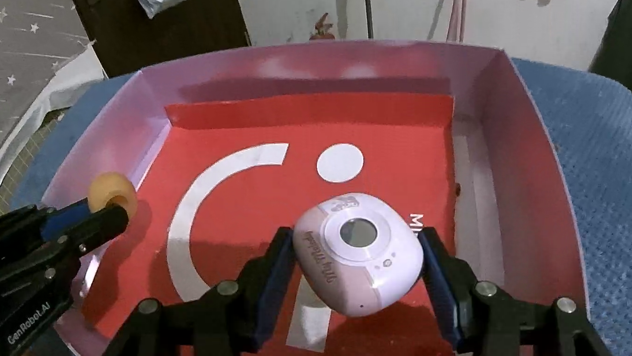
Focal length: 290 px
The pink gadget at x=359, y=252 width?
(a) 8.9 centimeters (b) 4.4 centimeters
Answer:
(b)
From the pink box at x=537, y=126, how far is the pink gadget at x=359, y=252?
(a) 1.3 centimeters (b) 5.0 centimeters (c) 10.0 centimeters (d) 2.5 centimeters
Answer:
(c)
